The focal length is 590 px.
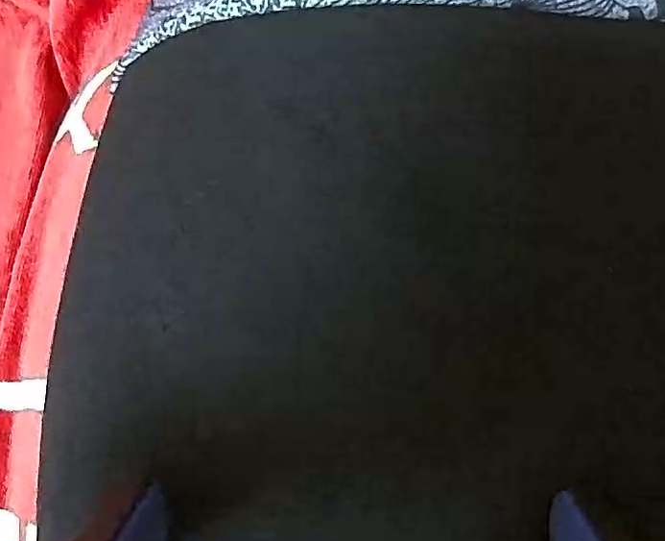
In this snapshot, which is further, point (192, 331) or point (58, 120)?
point (58, 120)

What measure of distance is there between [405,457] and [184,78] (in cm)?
11.0

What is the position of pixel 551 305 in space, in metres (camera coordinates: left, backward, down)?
(-0.045, -0.117, 0.007)

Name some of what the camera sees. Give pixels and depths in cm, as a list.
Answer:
- pants (498, 330): 11.7 cm

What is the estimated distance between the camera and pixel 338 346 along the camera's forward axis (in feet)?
0.397

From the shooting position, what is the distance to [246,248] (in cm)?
13.1

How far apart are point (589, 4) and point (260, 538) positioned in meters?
0.155

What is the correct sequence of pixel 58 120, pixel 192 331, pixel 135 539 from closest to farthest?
pixel 135 539
pixel 192 331
pixel 58 120

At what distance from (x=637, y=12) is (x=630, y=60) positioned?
20mm

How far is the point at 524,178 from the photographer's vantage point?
12.6 centimetres

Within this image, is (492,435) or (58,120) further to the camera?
(58,120)

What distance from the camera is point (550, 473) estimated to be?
0.106 metres

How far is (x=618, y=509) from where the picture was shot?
102mm

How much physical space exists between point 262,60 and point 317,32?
16 millimetres

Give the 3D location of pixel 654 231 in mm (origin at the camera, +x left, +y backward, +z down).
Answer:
(-71, -118, -10)

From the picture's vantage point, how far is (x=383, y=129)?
5.30 inches

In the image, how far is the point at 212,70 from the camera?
148 millimetres

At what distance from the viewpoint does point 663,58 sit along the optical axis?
0.431ft
